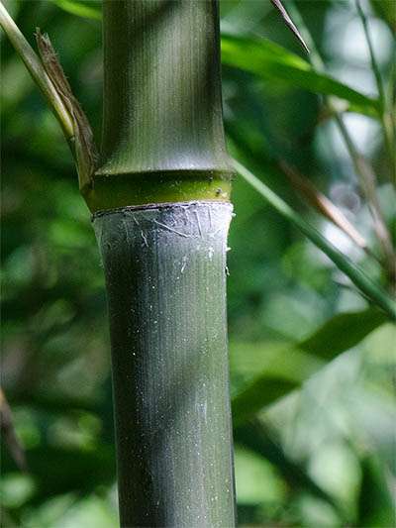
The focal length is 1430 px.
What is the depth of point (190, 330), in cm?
41.9
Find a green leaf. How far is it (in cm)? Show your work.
Location: (291, 70)
Endpoints: (222, 43), (378, 108)
Size in pixels = √((378 - 222)² + (108 - 43)²) = 169 px
True size ≈ 6.5 cm
Distance = focal length × true size / size in pixels = 1430 × 6.5 / 169 = 55.0 cm
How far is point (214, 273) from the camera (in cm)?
42.6
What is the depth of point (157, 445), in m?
0.420
